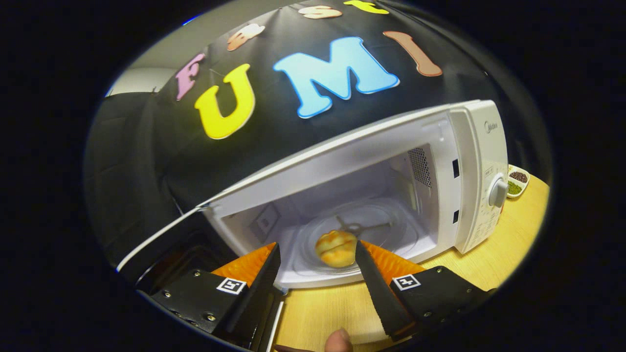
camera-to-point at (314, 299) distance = 20.3 centimeters
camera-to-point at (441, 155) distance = 11.5 centimeters
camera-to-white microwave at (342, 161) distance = 11.9 centimeters
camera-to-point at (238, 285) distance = 6.2 centimeters
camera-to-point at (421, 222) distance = 21.1 centimeters
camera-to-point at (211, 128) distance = 50.4 centimeters
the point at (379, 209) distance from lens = 31.7 centimeters
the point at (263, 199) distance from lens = 14.0 centimeters
